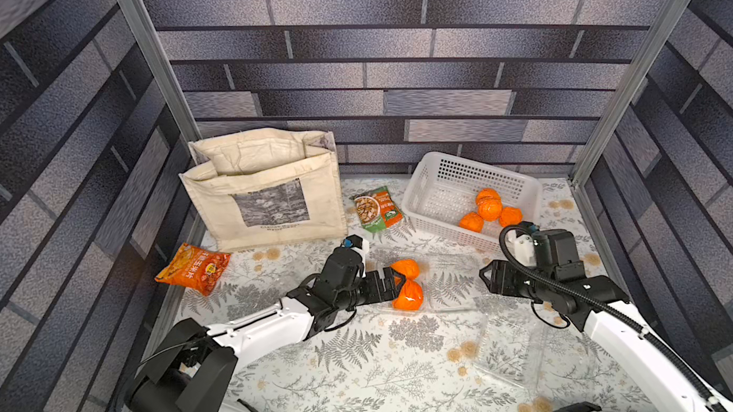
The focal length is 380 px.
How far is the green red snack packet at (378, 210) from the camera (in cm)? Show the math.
True span ≈ 13.1 cm
Opposite edges: (368, 191), (387, 229)
Apparent span = √((387 − 368)² + (229 − 191)²) = 42 px
Distance from the camera = focal length × true span ÷ apparent span = 380 × 13.1 ÷ 42 = 118.5 cm
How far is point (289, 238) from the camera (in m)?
1.075
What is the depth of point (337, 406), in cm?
81.1
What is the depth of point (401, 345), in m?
0.897
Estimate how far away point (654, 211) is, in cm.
93.5
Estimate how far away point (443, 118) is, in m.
1.106
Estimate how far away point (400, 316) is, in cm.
91.7
